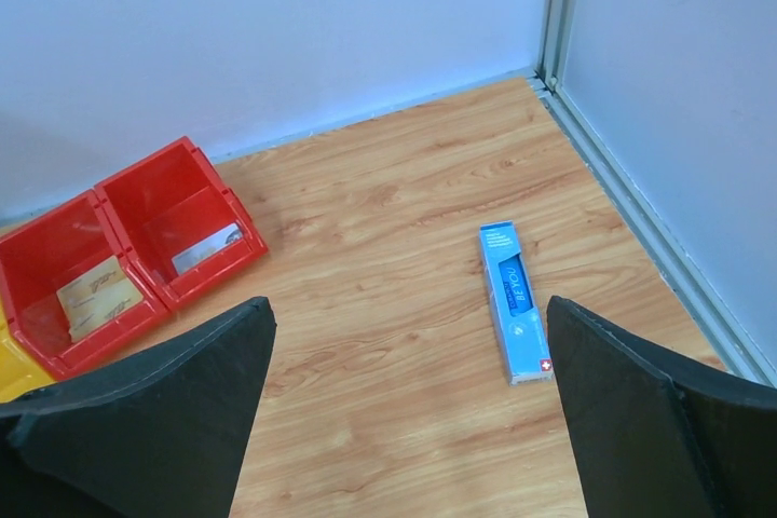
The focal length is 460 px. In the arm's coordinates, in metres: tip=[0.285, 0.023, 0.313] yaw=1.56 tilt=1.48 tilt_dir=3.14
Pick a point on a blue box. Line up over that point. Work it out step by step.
Blue box: pixel (519, 302)
Going straight down, the gripper lands at: (450, 473)
Offset right in the picture ≈ 0.075 m
Offset up in the picture ≈ 0.147 m
Picture right, in the arm's axes = (cos(yaw), sin(yaw)) = (cos(1.56), sin(1.56)) = (0.011, 1.000)
Picture up, in the arm's axes = (-sin(yaw), cos(yaw)) = (-1.000, 0.011)
Move = offset right · picture right + offset up · picture up = 0.075 · (0.011, 1.000) + 0.147 · (-1.000, 0.011) = (-0.146, 0.077) m
Target = tip + move = (0.285, 0.023) + (-0.146, 0.077) = (0.139, 0.100) m
Distance to move = √((-0.146)² + 0.077²) = 0.165 m
Lined up before moving (within 0.02 m)? 0.165 ≥ 0.02, so no
